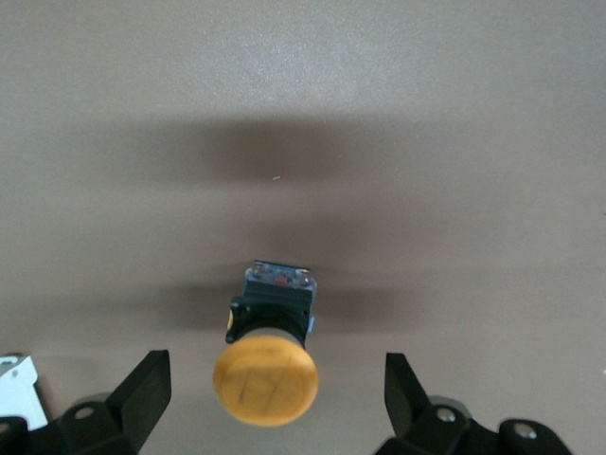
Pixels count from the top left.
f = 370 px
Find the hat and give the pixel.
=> Not in this picture
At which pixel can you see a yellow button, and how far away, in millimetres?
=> [266, 374], 130 millimetres
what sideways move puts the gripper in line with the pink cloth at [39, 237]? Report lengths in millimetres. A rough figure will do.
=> Not in the image
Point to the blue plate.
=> Not in view
